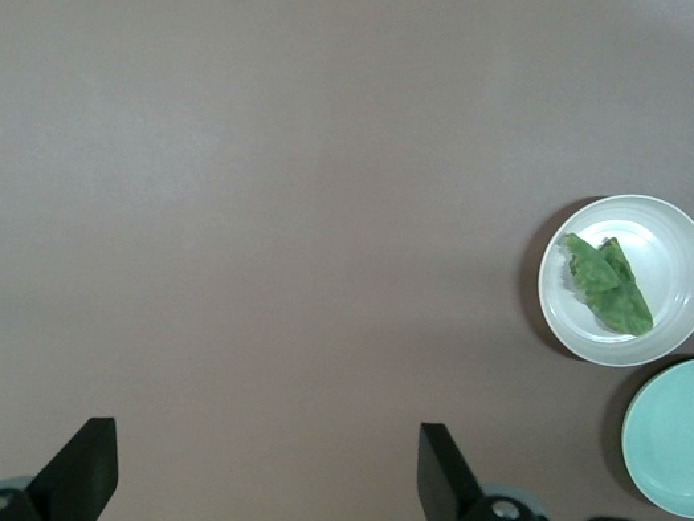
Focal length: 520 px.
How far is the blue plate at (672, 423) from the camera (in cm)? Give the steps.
Real span ≈ 17.2 cm
Edge pixels: (671, 367), (671, 512)
Apparent span = 512 − 367 = 145 px
Depth = focal length × real span ÷ apparent span = 520 × 17.2 ÷ 145 = 61.7 cm
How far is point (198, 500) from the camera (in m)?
0.639
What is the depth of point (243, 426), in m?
0.630
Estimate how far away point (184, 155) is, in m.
0.601
